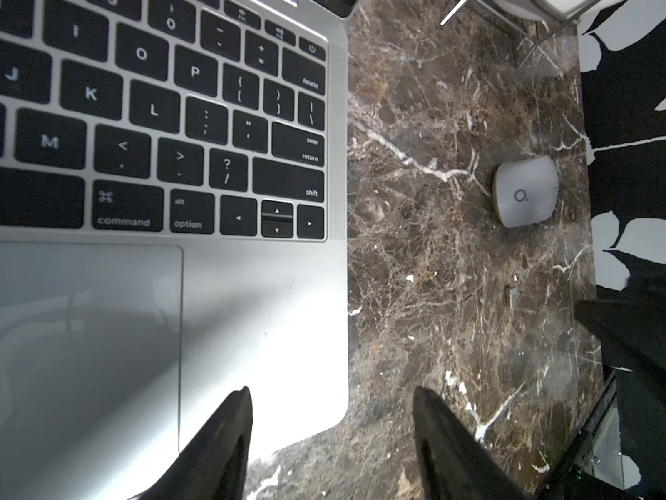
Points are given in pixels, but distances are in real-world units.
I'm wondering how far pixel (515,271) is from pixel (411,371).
0.19 metres.

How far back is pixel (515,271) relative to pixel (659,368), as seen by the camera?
0.15 metres.

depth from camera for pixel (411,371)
0.21 metres.

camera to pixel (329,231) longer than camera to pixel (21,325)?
Yes.

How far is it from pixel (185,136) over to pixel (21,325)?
0.08 metres.

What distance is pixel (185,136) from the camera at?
0.11 metres.

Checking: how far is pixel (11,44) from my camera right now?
0.08 metres.

